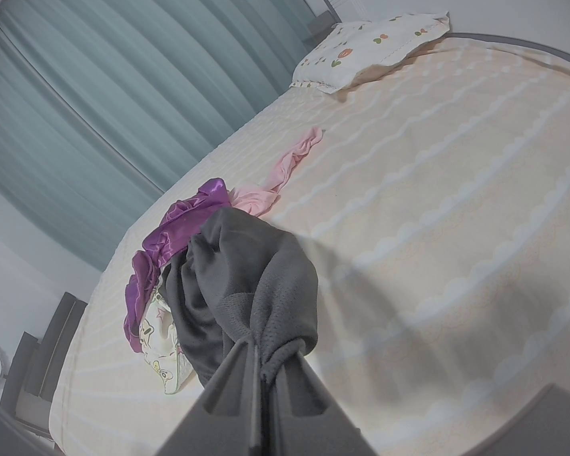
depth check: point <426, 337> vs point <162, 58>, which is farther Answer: point <162, 58>
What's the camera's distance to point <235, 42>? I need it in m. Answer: 1.019
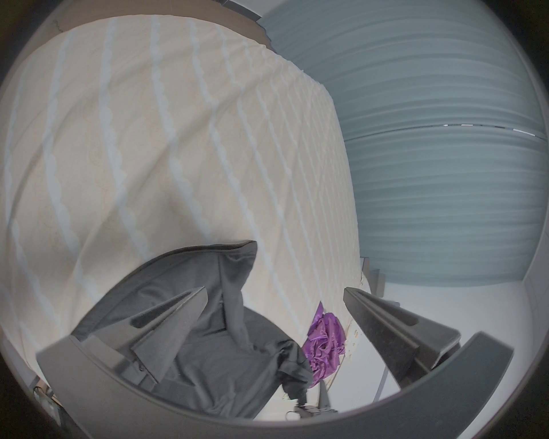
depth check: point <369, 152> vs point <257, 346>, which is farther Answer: point <369, 152>
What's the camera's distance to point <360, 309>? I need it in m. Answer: 0.068
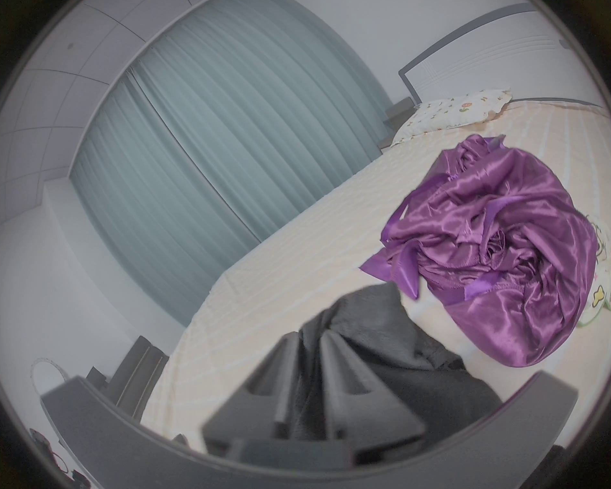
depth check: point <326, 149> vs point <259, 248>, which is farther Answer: point <326, 149>
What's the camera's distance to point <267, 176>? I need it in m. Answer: 1.274
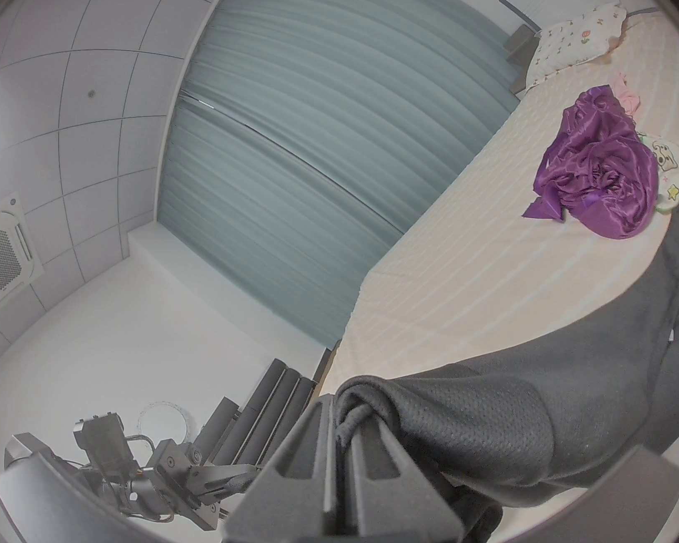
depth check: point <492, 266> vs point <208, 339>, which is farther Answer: point <208, 339>
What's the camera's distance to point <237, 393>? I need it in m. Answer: 1.883
